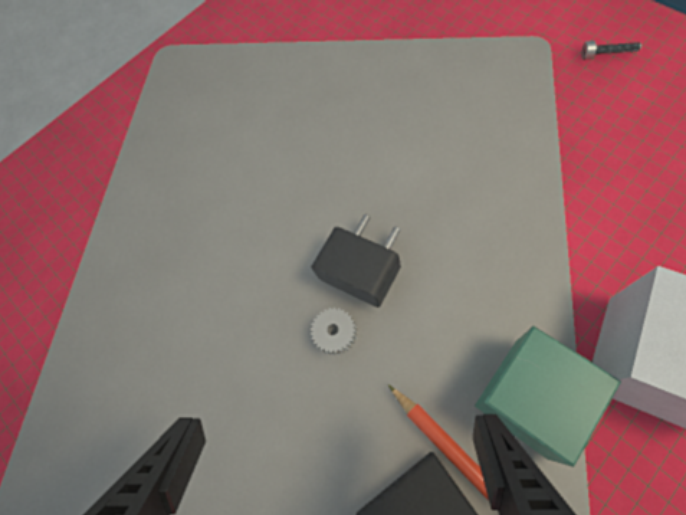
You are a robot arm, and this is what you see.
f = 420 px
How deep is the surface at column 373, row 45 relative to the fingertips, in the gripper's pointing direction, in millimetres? approximately 248 mm
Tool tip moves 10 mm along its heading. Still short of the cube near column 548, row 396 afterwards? yes
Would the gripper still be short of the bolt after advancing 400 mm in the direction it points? no
